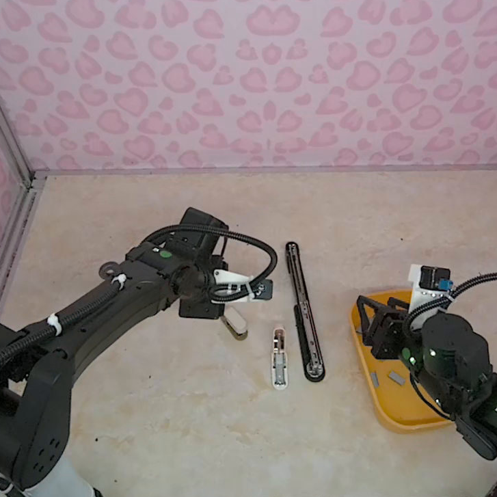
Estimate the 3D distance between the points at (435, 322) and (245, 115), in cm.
68.3
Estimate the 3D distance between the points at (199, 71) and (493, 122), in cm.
68.1
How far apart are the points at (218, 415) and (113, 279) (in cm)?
41.4
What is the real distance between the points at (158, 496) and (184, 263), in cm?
40.4
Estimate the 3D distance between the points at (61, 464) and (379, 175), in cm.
92.9
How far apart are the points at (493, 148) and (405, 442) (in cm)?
74.4
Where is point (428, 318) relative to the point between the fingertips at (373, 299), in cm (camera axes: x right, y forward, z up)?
2.2, -17.9, 0.7
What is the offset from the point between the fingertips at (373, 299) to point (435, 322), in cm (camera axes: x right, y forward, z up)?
2.7, -18.5, 0.4
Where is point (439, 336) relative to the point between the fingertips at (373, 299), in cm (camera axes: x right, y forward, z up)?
2.5, -20.4, -0.9
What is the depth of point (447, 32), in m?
1.005
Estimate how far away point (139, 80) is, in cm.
108.4
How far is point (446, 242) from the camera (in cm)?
109.8
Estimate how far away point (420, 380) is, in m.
0.659
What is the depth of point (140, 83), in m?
1.090
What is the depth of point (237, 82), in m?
1.092
